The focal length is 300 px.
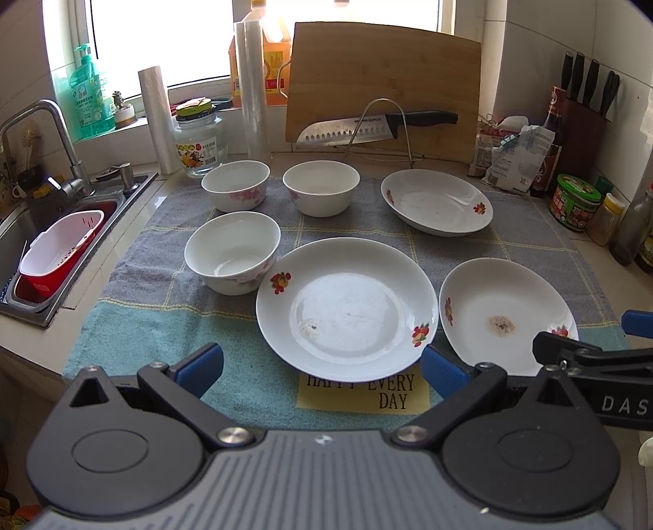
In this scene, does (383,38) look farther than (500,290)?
Yes

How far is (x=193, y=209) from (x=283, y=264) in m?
0.238

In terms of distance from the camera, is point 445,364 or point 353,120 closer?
point 445,364

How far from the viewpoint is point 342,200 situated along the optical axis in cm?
40.3

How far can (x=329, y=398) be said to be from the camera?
0.252m

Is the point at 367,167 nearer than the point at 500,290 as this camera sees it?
No

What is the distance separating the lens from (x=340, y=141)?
1.664ft

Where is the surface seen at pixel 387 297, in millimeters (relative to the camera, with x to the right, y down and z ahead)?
(70, 26, 325)

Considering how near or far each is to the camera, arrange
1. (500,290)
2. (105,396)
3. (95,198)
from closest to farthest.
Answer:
1. (105,396)
2. (500,290)
3. (95,198)

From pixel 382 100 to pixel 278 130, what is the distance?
24.4 centimetres

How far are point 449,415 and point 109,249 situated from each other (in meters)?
0.514

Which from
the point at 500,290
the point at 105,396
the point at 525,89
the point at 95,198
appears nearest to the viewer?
the point at 105,396

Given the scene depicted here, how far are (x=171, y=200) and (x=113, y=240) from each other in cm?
13.0

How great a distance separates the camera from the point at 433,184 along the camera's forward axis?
483 millimetres

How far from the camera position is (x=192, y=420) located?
63mm

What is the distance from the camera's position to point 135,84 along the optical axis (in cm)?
61.6

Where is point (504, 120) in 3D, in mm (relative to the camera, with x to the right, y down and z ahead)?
(375, -316, 490)

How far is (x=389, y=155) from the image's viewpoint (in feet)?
1.959

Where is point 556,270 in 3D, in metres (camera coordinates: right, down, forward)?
(0.351, -0.005, 0.358)

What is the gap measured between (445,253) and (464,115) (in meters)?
0.281

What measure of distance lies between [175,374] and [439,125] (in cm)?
54.3

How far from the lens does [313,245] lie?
34.8 cm

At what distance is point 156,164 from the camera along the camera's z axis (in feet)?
2.052
